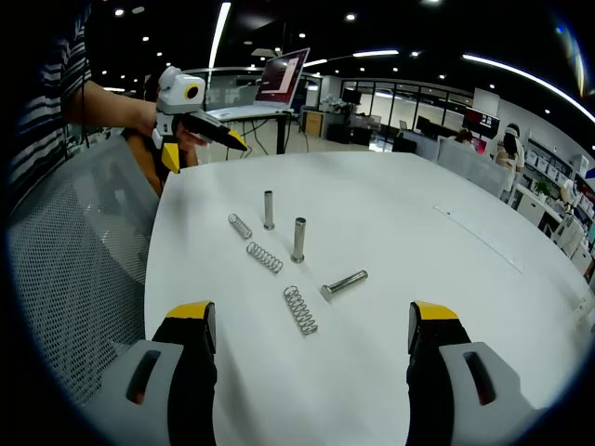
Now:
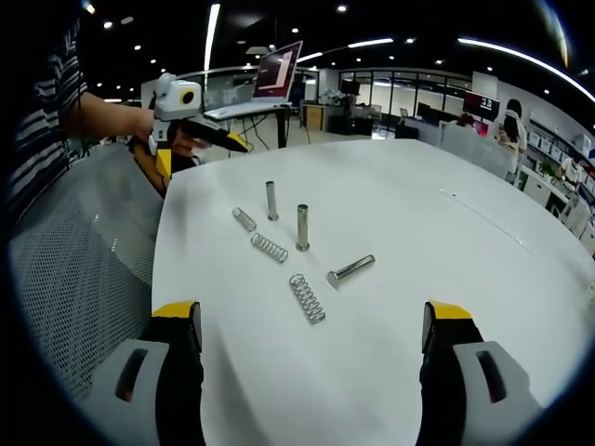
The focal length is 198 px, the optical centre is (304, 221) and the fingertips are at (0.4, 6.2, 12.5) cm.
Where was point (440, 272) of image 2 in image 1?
[429, 290]
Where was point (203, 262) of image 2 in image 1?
[198, 267]
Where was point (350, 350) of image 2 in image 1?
[339, 362]
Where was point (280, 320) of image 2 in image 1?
[273, 330]
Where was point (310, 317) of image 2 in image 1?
[303, 328]
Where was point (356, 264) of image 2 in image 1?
[349, 279]
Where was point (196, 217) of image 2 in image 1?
[192, 220]
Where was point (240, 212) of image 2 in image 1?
[236, 218]
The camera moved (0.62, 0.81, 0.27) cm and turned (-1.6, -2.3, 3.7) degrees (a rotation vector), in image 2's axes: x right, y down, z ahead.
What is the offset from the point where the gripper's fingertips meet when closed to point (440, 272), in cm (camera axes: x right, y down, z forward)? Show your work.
In image 1: (429, 290)
Lens distortion: too large to triangulate
Estimated depth ≈ 19.6 cm
Right of the camera ≈ 16.8 cm
Down from the camera ≈ 6.4 cm
Offset = (right, down, depth) - fingertips = (16.8, 6.4, 19.6) - (0.4, 6.2, 12.5) = (16.4, 0.2, 7.1) cm
Would the fingertips close on that exact spot? no
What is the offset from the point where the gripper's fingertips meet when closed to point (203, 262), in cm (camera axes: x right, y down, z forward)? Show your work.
In image 1: (198, 267)
Lens distortion: too large to triangulate
Estimated depth ≈ 21.6 cm
Right of the camera ≈ -12.4 cm
Down from the camera ≈ 5.1 cm
Offset = (right, down, depth) - fingertips = (-12.4, 5.1, 21.6) - (0.4, 6.2, 12.5) = (-12.8, -1.1, 9.1) cm
Would the fingertips close on that exact spot? no
